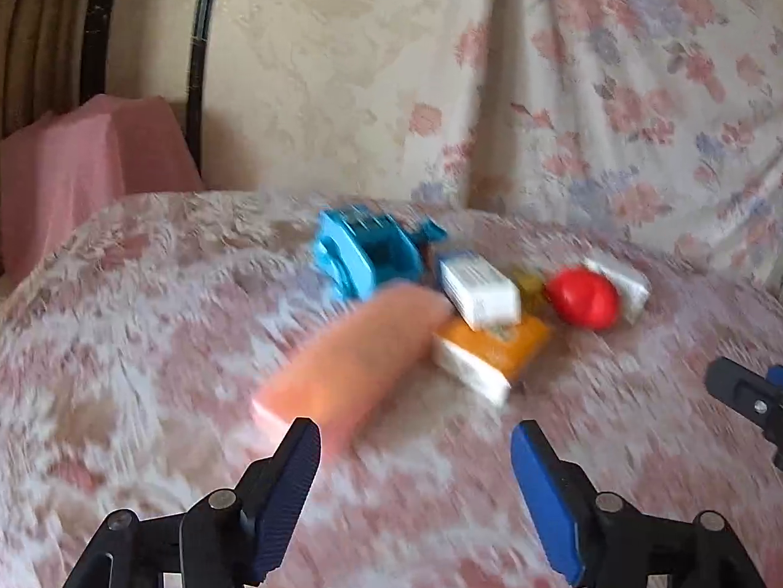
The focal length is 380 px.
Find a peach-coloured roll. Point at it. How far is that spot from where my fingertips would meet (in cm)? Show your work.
Where the fingertips would meet: at (413, 426), depth ≈ 13.1 cm
Peach-coloured roll: at (336, 380), depth ≈ 18.2 cm
Forward = object depth − fingertip depth = 18.2 − 13.1 = 5.1 cm
Right of the fingertips ≈ -3.8 cm
Down from the fingertips ≈ -0.9 cm
Total distance = √(forward² + right² + down²) = √(5.1² + (-3.8)² + (-0.9)²) = 6.4 cm
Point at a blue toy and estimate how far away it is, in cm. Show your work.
Location: (363, 247)
Edges: (314, 243), (424, 267)
Size in pixels = √((424 − 314)² + (267 − 243)²) = 113 px
True size ≈ 9.0 cm
Distance = focal length × true size / size in pixels = 380 × 9.0 / 113 = 30.3 cm
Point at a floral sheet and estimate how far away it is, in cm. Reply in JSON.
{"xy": [107, 391], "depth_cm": 17.4}
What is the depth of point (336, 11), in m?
0.525
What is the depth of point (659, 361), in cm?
29.3
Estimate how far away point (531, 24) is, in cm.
48.6
